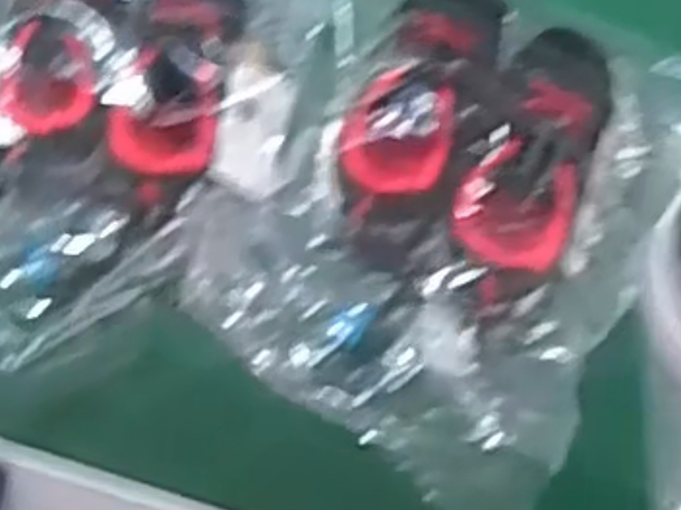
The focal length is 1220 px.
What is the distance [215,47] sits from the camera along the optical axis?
2.104ft

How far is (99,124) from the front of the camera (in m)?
0.647

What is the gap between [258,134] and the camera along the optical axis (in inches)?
25.77

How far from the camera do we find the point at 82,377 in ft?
2.090

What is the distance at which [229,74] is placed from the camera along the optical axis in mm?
644

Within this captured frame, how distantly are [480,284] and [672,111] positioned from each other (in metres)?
0.176

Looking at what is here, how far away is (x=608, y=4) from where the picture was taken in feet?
3.556

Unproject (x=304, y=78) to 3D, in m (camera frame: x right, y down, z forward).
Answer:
(-0.020, -0.097, 0.665)

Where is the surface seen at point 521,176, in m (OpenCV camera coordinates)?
(0.091, -0.040, 0.620)

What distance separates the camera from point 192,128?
636 mm

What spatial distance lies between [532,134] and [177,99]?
0.181 meters

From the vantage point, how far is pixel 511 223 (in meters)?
0.622

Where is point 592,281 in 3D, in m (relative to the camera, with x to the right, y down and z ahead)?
(0.134, 0.013, 0.657)

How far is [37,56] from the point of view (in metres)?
0.622
